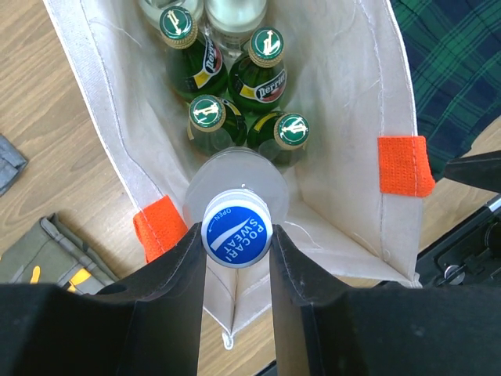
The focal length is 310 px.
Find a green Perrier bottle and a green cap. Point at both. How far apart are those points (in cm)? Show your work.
Green Perrier bottle: pixel (216, 127), depth: about 24.2 cm
Green cap: pixel (207, 113), depth: about 23.6 cm
Gap across the image: about 1.1 cm
Depth gap = 24.2 - 23.6 = 0.6 cm
Distance = sqrt(gap across the image^2 + depth gap^2) = sqrt(1.1^2 + 0.6^2) = 1.3 cm
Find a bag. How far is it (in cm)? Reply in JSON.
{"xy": [348, 82], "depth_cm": 24.1}
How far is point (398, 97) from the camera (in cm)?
19.0
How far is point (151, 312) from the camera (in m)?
0.06
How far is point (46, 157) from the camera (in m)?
0.42
